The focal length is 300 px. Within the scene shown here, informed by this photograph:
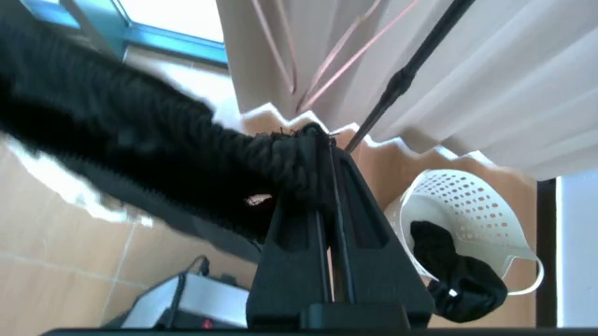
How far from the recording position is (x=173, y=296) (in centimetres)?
91.6

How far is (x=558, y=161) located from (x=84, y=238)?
1897mm

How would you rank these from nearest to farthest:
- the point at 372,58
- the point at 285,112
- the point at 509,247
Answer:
the point at 372,58 < the point at 509,247 < the point at 285,112

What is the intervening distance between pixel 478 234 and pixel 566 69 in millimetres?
677

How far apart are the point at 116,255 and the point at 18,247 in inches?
14.46

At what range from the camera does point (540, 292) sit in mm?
1264

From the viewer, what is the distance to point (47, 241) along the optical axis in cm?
117.0

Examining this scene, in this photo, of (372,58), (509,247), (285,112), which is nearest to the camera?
(372,58)

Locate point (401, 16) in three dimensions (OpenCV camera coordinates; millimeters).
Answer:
(235, -348, 693)

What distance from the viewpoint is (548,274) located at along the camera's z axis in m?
1.26

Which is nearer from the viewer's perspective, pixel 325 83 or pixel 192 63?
pixel 325 83

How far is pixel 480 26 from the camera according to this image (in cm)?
66.3

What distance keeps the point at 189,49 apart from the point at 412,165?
3.754ft

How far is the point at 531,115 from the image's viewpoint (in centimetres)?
93.1

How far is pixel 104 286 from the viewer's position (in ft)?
3.76

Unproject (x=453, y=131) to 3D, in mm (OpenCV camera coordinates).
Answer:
(569, -135, 1113)

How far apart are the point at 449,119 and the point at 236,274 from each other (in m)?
0.99

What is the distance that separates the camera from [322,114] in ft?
4.20

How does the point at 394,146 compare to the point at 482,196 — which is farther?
the point at 394,146

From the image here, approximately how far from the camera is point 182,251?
1.21m

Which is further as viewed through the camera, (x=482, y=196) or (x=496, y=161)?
(x=496, y=161)

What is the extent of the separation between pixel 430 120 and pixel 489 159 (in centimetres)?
43.6

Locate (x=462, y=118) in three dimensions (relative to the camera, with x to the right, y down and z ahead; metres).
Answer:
(0.555, -0.168, 1.023)
